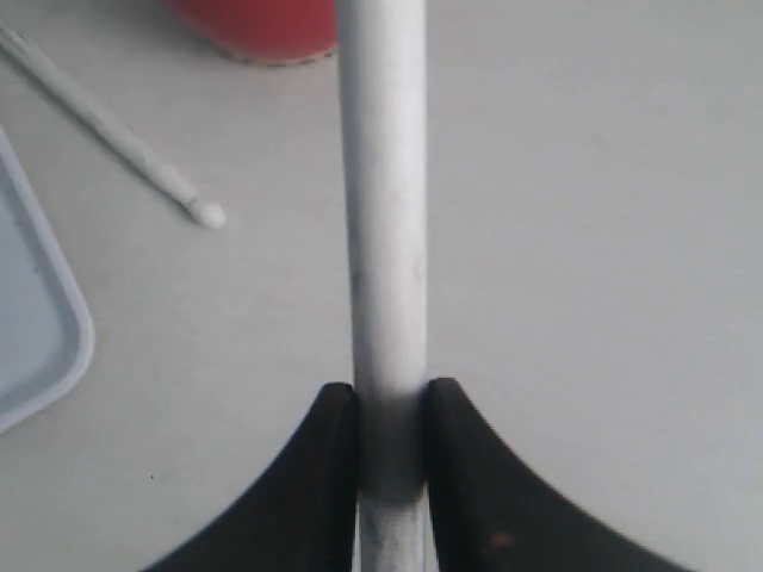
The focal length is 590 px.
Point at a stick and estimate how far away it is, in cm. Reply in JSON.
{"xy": [383, 58], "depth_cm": 8.7}
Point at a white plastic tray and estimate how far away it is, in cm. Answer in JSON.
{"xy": [45, 324], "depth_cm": 29.8}
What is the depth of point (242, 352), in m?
0.29
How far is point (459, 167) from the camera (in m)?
0.30
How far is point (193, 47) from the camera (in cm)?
32.0
